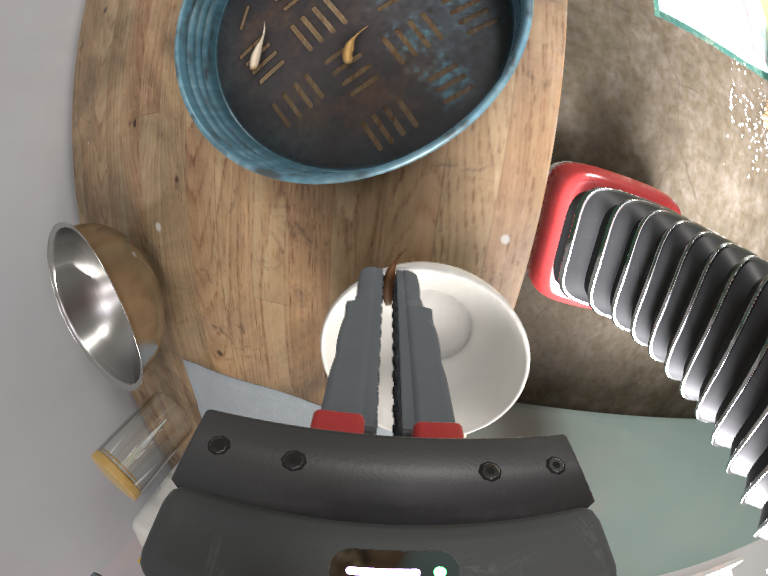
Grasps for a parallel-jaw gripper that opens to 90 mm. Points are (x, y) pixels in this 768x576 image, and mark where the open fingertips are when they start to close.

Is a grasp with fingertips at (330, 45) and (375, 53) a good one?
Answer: Yes

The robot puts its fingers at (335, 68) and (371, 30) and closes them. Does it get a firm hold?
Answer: No

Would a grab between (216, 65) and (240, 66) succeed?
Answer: No

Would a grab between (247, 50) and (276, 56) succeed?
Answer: Yes

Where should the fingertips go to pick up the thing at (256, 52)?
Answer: [[246, 53], [274, 52]]

